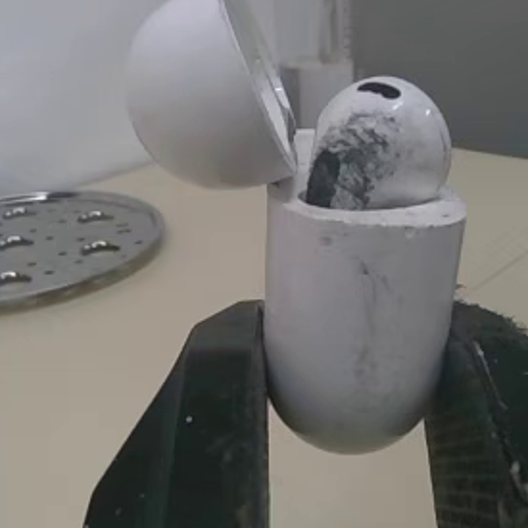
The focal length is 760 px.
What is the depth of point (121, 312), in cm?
44.0
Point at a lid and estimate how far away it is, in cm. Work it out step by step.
Location: (208, 104)
Edge pixels: (169, 2), (238, 187)
Size in the image = √((238 − 169)² + (187 − 2)²) = 197 px
Physical size ≈ 2.0 cm
Distance = focal length × physical size ÷ size in the image = 760 × 2.0 ÷ 197 = 7.7 cm
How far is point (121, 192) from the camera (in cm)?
65.6
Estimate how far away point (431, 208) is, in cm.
7.7
